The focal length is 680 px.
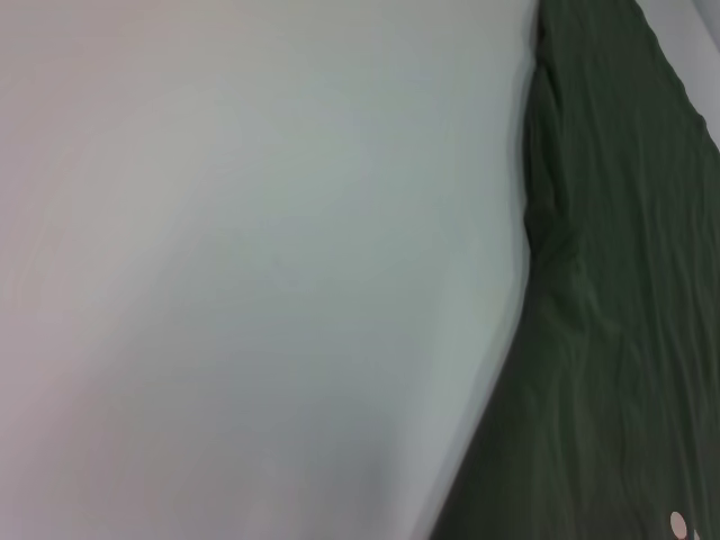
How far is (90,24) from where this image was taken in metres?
0.174

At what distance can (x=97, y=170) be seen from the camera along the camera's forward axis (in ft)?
0.531

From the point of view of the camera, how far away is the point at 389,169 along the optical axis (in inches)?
10.07

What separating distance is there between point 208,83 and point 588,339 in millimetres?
212

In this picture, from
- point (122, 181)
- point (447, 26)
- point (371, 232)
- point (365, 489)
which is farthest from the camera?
point (447, 26)

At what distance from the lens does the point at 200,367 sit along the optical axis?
6.57 inches

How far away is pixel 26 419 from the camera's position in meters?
0.134

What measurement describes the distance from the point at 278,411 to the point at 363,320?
1.92 inches

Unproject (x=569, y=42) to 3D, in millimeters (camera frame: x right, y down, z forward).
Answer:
(143, -153, 456)

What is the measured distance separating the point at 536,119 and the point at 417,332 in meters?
0.182

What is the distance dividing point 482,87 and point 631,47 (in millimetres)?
304

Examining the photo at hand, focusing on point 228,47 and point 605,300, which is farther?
point 605,300

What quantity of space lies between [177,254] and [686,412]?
13.59 inches

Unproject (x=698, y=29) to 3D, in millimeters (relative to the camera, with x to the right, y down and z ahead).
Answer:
(432, -307, 865)

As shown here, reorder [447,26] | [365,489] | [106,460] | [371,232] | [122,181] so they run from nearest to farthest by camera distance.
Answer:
[106,460]
[122,181]
[365,489]
[371,232]
[447,26]

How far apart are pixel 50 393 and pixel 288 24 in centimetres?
15.2

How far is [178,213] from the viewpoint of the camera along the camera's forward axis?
17.6cm

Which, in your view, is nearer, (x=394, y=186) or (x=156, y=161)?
(x=156, y=161)

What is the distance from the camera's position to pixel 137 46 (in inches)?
7.20

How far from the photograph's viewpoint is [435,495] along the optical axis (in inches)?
8.58

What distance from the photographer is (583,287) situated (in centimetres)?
32.3

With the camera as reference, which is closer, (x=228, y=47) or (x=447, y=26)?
(x=228, y=47)

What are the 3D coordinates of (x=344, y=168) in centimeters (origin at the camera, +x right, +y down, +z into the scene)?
(-0.3, -3.7, 23.5)
